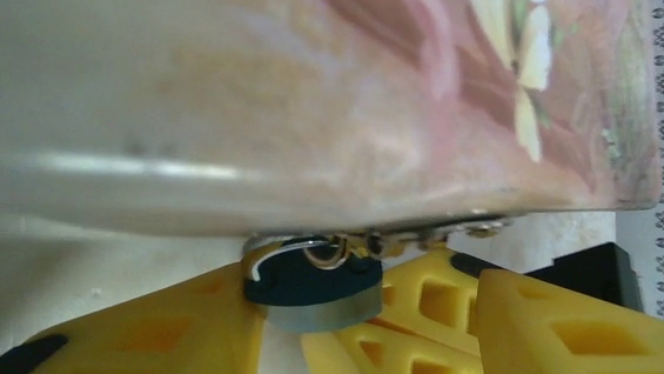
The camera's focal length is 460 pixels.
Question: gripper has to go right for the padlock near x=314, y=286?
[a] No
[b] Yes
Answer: a

